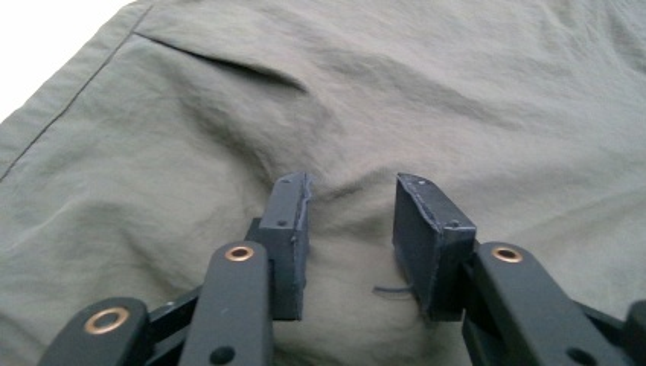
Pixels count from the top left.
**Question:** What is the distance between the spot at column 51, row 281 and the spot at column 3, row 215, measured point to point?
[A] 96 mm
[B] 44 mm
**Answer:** [B] 44 mm

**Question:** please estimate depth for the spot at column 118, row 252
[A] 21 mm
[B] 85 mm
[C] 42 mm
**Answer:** [B] 85 mm

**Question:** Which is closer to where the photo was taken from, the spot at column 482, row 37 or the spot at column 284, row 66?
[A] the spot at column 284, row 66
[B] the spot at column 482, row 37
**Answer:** [A] the spot at column 284, row 66

